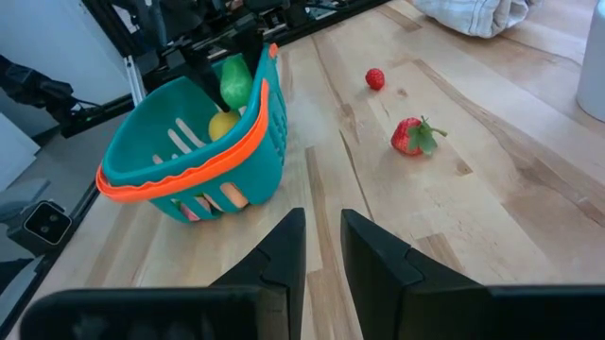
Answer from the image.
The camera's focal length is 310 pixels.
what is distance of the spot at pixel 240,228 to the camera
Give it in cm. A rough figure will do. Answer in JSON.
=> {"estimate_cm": 29}
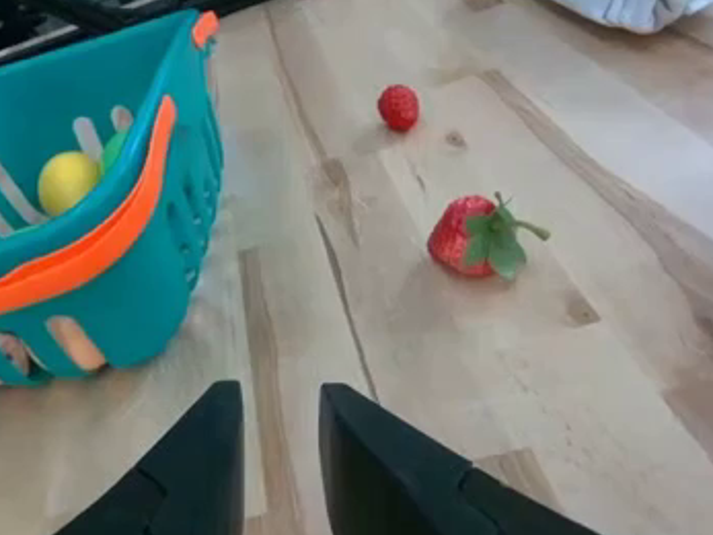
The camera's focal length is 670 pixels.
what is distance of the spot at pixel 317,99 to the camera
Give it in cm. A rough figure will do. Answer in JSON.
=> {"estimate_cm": 47}
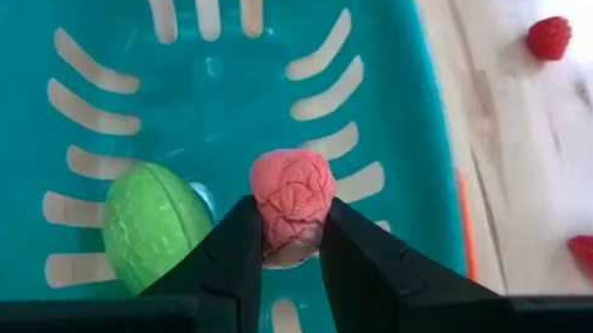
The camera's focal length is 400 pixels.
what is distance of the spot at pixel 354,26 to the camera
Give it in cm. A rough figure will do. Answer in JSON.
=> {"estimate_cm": 19}
